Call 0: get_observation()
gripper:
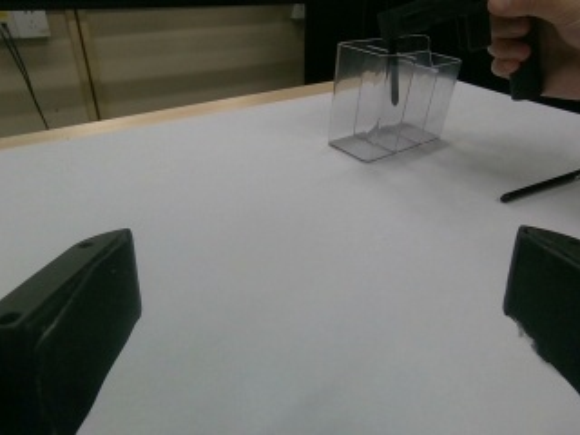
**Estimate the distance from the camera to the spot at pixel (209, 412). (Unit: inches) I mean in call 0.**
7 inches

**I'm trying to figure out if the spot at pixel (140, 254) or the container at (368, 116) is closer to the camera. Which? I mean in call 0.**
the spot at pixel (140, 254)

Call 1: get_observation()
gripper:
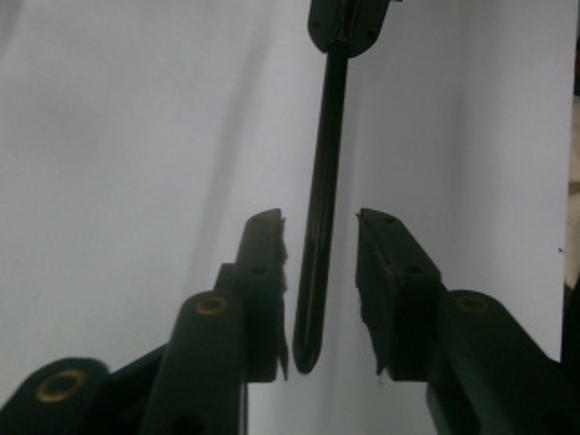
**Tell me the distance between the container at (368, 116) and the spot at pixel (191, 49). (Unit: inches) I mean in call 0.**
52 inches

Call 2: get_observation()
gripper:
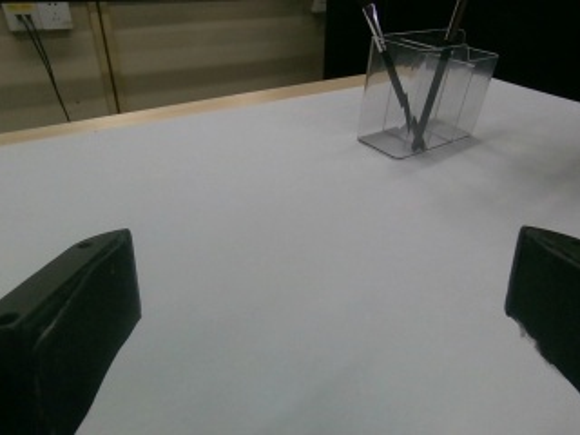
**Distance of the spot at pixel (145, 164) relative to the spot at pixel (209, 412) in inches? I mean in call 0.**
10 inches

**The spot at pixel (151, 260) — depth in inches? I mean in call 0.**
10 inches

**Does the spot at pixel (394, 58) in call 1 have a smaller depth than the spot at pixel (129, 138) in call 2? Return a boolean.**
true

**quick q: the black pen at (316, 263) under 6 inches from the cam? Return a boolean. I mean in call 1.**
true

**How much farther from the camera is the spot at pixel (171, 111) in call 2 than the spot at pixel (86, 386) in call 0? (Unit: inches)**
17 inches

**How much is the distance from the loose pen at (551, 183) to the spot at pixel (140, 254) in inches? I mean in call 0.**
14 inches

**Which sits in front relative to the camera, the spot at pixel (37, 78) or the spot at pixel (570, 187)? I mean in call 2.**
the spot at pixel (570, 187)

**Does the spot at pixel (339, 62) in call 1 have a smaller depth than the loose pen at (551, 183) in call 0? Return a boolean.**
true

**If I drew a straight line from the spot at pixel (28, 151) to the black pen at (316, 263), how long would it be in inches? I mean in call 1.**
6 inches

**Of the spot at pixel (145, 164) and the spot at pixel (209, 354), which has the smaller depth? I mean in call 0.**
the spot at pixel (209, 354)

